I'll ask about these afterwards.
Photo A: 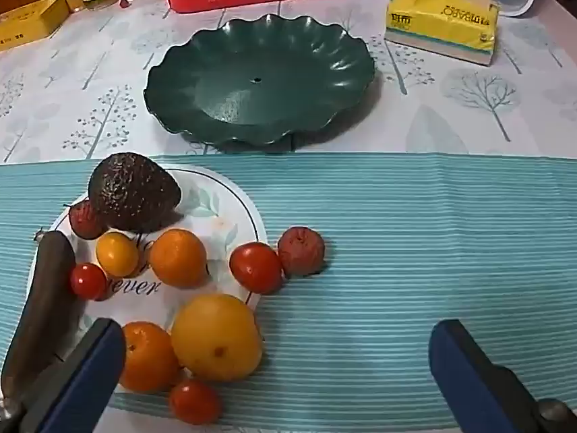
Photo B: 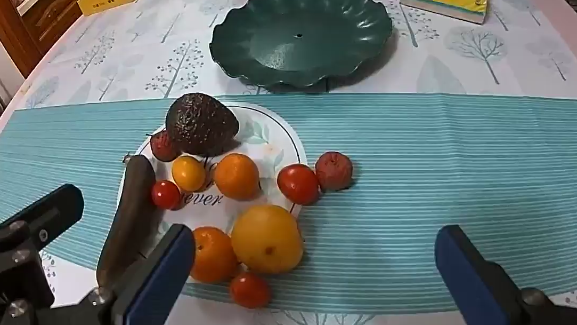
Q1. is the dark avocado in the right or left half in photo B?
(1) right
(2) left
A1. 2

